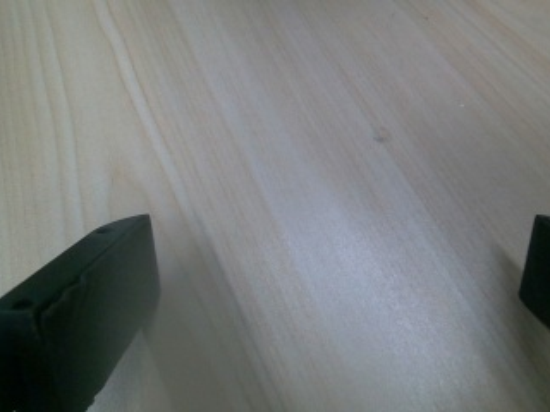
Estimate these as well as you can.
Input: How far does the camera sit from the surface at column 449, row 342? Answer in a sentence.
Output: The surface at column 449, row 342 sits about 8.8 cm away.
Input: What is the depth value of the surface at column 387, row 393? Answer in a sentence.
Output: I'd estimate 8.4 cm.
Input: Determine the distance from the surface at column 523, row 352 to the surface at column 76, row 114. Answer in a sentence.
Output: It comes to 14.9 cm.
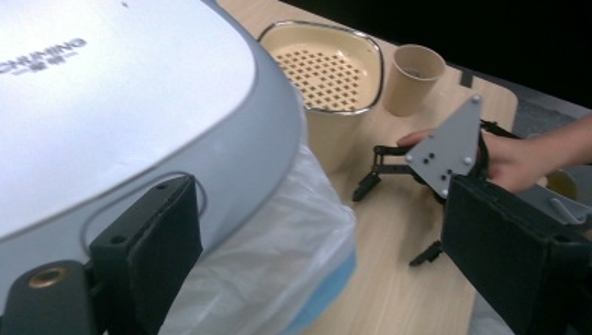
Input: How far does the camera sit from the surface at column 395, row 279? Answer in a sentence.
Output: The surface at column 395, row 279 sits about 36.1 cm away.
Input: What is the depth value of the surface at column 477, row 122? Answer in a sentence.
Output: I'd estimate 28.4 cm.
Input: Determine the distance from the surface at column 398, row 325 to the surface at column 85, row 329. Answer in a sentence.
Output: It comes to 34.6 cm.
